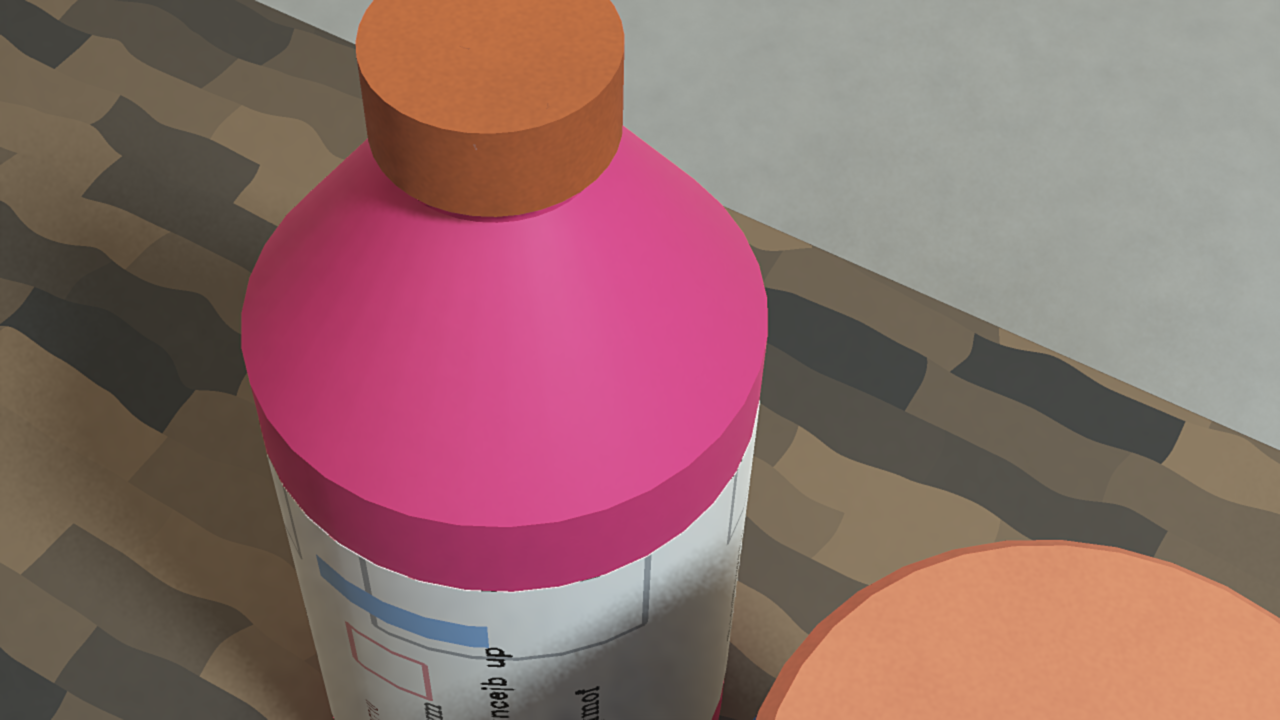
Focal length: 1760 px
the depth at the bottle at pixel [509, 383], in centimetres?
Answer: About 20.7 cm.
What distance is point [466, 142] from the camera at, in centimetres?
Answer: Its depth is about 18.9 cm.
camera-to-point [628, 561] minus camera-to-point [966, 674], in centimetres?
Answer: It's 4.1 cm deeper.
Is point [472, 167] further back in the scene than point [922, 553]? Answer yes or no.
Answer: No.
